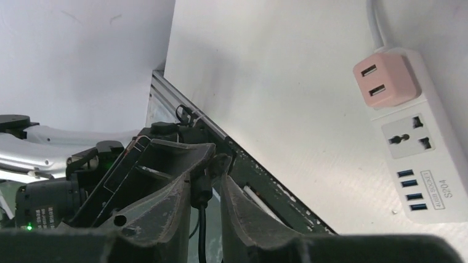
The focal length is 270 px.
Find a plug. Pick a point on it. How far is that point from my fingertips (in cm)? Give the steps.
Where the fingertips would meet: at (206, 178), depth ~ 14.9 cm
Plug: at (387, 83), depth ~ 20.6 cm
Ahead = object depth - fingertip depth = 20.6 - 14.9 = 5.7 cm
Right of the fingertips ~ 14.1 cm
Down from the fingertips ~ -6.7 cm
Total distance = sqrt(ahead**2 + right**2 + down**2) = sqrt(5.7**2 + 14.1**2 + (-6.7)**2) = 16.6 cm
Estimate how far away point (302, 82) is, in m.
0.36
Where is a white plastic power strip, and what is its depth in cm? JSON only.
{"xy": [427, 162], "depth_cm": 22.7}
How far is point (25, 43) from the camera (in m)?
0.56
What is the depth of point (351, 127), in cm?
30.8
